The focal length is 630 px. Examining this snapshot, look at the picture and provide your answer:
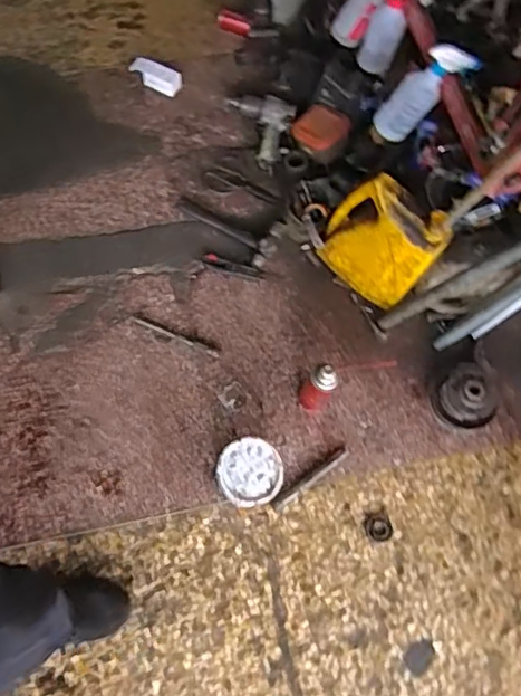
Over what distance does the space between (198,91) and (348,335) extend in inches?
31.24

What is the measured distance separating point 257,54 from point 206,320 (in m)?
0.814

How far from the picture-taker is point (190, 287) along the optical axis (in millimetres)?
1422

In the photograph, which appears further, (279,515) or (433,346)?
(433,346)

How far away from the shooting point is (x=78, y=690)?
1.127m

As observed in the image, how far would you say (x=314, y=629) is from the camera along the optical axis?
1.206 m

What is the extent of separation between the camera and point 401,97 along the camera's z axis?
3.995 feet

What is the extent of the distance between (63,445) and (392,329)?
75.4cm

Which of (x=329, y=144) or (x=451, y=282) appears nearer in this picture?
(x=451, y=282)

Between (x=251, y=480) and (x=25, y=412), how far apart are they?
19.53 inches

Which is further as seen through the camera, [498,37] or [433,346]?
[433,346]

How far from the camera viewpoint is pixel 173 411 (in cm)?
131.6

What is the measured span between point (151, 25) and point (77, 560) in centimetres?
142.7

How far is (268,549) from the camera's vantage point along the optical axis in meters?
1.248

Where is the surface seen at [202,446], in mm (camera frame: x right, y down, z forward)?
(-120, 200, 1296)

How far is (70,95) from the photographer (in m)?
1.579

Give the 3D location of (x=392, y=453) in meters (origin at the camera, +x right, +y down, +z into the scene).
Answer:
(0.272, 0.216, 1.340)

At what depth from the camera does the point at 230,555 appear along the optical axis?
123.5cm

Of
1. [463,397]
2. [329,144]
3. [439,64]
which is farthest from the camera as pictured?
[329,144]

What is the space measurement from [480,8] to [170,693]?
1392 mm

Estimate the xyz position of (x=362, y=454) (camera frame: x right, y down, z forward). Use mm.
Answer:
(208, 217, 1326)

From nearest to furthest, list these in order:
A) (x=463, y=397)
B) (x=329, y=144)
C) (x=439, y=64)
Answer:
(x=439, y=64), (x=463, y=397), (x=329, y=144)

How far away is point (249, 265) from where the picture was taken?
1.445m
